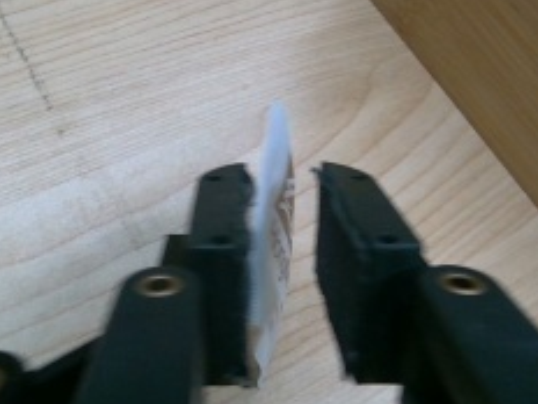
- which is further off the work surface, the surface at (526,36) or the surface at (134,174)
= surface at (526,36)
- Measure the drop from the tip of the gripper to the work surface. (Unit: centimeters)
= 5.1
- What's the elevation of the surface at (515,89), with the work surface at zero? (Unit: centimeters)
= 2.4
